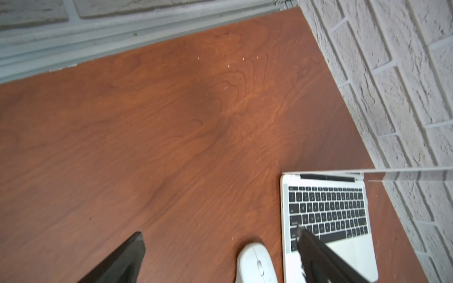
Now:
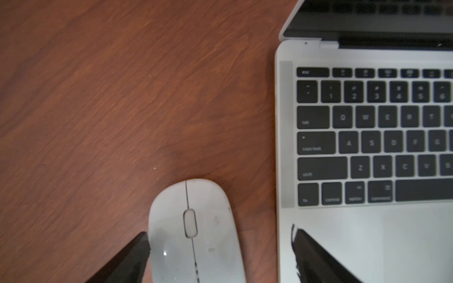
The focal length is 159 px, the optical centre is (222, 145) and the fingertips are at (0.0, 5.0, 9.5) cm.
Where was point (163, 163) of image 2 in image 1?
[236, 235]
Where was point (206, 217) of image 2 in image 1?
[265, 264]
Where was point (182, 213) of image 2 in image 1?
[256, 263]
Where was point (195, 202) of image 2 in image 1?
[259, 256]
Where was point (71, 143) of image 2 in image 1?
[190, 227]
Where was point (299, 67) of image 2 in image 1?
[289, 186]
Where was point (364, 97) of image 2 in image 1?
[308, 199]
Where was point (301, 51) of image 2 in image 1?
[289, 179]
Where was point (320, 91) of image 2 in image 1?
[295, 196]
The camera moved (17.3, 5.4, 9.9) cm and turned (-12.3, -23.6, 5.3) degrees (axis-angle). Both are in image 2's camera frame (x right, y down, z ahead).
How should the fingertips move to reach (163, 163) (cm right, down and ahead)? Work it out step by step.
Match in image 1: (236, 235)
Lens distortion: small
With the camera's turn undone = (236, 235) rotated by (12.3, 23.6, -5.3) degrees = (311, 198)
Shift in x = 311 - 163 = 148 px
Pixels from centre = 311 - 222 = 89 px
Depth = (focal length · move right - pixels from centre · move ahead) / shift = (159 · 17.3 - 89 · 9.9) / 148 = (2750.7 - 881.1) / 148 = 1869.6 / 148 = 12.6 cm
Right of the camera = (x - centre x) · depth / focal length = (163 - 222) · 12.6 / 159 = -4.7 cm
Down from the camera = (y - centre y) · depth / focal length = (163 - 145) · 12.6 / 159 = 1.4 cm
Offset = (right, down, depth) - fingertips = (-4.7, 1.4, 12.6) - (0.0, 5.0, 9.5) = (-4.7, -3.6, 3.1) cm
Would the fingertips close on that exact spot? no
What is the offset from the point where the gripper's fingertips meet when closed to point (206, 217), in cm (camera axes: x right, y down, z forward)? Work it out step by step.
Match in image 1: (265, 264)
Lens distortion: small
With the camera's turn undone = (265, 264) rotated by (12.3, 23.6, -5.3) degrees = (348, 229)
Shift in x = 348 - 206 = 142 px
Pixels from centre = 348 - 222 = 126 px
Depth = (focal length · move right - pixels from centre · move ahead) / shift = (159 · 17.3 - 126 · 9.9) / 142 = (2750.7 - 1247.4) / 142 = 1503.3 / 142 = 10.6 cm
Right of the camera ≈ -1.1 cm
Down from the camera ≈ 4.5 cm
Offset = (right, down, depth) - fingertips = (-1.1, 4.5, 10.6) - (0.0, 5.0, 9.5) = (-1.1, -0.5, 1.1) cm
Would the fingertips close on that exact spot? maybe
